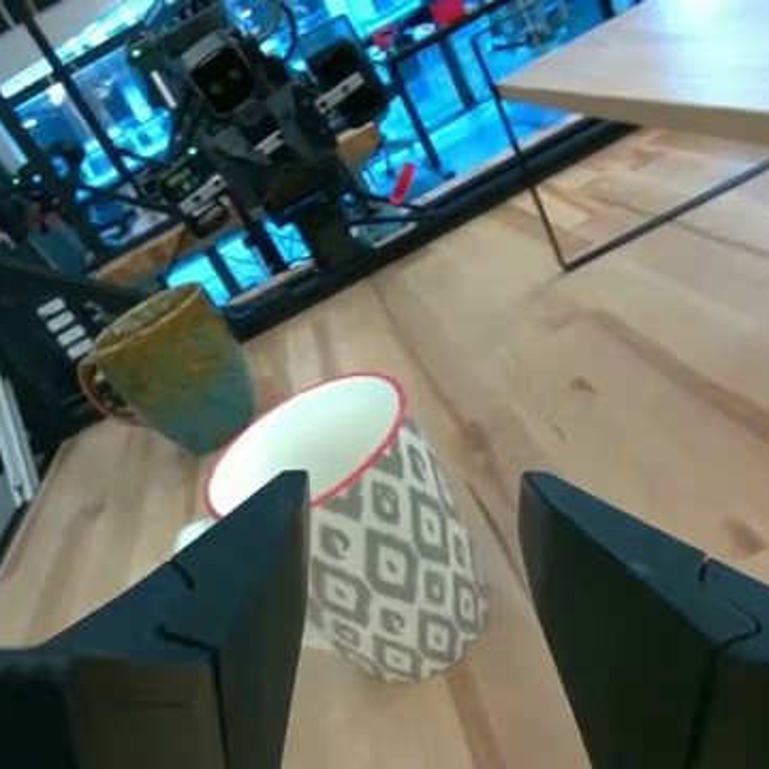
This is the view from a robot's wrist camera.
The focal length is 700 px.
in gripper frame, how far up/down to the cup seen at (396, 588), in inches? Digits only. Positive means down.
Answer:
4.0
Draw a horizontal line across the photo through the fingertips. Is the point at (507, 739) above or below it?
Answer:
below
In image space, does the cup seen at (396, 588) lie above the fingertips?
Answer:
no
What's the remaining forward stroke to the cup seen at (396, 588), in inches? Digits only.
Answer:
4.5
